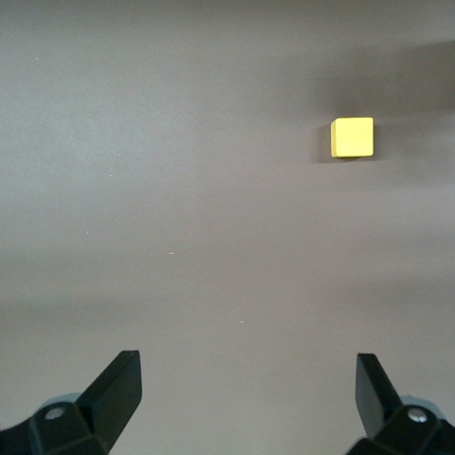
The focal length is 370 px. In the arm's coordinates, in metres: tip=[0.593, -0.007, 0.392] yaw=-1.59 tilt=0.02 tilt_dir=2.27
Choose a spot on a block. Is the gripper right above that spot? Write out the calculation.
Block: at (352, 137)
Spot straight below the gripper: (270, 235)
Error right in the image ≈ 0.111 m
Error up in the image ≈ 0.136 m
Image right, in the arm's axes = (cos(yaw), sin(yaw)) = (cos(-1.59), sin(-1.59)) = (-0.019, -1.000)
Image up, in the arm's axes = (-sin(yaw), cos(yaw)) = (1.000, -0.019)
Move = error right × image right + error up × image up = 0.111 × (-0.019, -1.000) + 0.136 × (1.000, -0.019) = (0.134, -0.114) m
Target = tip + move = (0.593, -0.007) + (0.134, -0.114) = (0.727, -0.121) m
Distance to move = √(0.134² + (-0.114)²) = 0.176 m
Lined up (within 0.02 m)? 0.176 ≥ 0.02, so no
